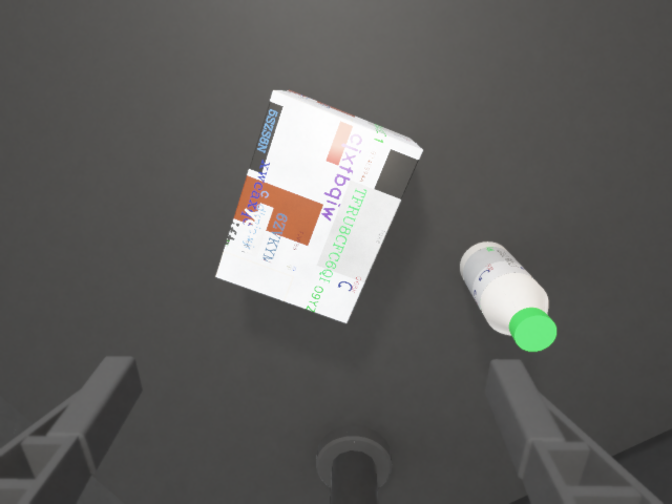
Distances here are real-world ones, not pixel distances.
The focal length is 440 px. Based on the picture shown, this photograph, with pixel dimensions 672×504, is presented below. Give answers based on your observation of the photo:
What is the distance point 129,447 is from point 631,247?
61.1cm

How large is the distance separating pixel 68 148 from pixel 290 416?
1.214ft

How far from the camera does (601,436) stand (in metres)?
0.518

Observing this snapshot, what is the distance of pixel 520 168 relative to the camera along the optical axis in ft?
1.365

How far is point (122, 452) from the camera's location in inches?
21.86

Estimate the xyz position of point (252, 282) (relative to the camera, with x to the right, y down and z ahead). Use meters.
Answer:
(-0.070, 0.026, 0.371)

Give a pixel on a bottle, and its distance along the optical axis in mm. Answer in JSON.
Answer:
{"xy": [508, 295], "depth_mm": 348}

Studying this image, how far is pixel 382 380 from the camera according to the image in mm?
503

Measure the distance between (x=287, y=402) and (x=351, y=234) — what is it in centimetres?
26.1

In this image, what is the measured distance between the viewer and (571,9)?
370 mm

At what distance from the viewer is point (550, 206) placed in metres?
0.427

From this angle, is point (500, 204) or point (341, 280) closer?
point (341, 280)

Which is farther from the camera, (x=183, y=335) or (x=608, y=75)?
(x=183, y=335)

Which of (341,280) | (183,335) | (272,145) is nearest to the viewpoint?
(272,145)

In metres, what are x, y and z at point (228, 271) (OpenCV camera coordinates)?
(-0.089, 0.016, 0.368)

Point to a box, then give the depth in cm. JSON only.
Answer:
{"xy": [316, 205], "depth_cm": 34.6}

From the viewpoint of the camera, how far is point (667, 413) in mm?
503

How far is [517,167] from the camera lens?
0.416 meters

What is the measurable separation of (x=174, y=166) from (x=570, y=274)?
40.7 cm
